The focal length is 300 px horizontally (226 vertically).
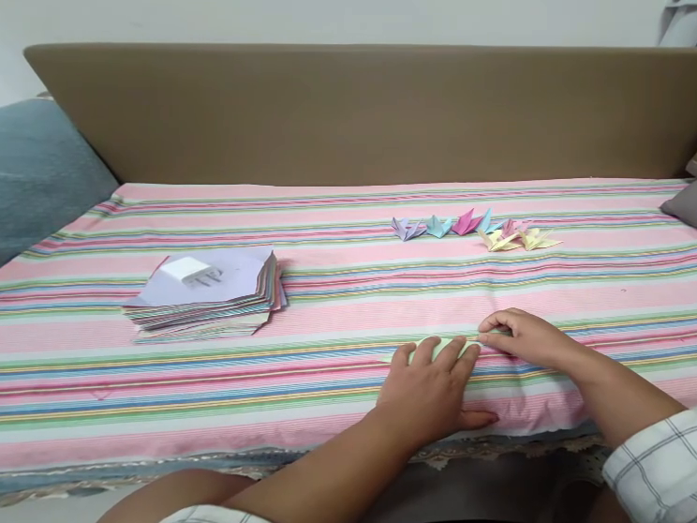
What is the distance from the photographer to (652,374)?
0.841 ft

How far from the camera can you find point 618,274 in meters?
0.39

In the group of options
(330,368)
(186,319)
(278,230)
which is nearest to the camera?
(330,368)

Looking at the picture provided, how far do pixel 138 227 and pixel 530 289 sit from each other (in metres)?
0.77

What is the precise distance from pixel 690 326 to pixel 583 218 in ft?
1.01

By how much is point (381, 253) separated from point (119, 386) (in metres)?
0.38

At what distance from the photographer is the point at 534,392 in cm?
29.3

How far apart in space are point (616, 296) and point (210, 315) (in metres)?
0.55

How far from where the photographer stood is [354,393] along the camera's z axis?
34.3 cm

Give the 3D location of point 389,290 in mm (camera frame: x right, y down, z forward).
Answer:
(63, 56, 445)

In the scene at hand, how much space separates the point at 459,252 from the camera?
0.49 metres

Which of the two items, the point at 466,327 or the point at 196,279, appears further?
the point at 196,279

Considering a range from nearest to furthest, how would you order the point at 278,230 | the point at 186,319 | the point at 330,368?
the point at 330,368, the point at 186,319, the point at 278,230

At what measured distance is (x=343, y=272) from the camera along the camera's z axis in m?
0.49

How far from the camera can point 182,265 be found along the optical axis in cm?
44.9

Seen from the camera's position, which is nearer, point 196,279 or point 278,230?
point 196,279

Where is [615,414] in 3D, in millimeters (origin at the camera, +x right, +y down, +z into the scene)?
(220, 171, 200)

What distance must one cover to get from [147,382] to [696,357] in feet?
2.06

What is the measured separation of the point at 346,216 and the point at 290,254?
0.15m

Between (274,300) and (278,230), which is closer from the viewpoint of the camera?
(274,300)

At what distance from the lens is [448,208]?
1.760 feet

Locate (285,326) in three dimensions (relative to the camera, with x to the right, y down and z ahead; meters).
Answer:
(-0.075, 0.111, 0.426)

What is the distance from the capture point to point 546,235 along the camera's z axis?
17.91 inches
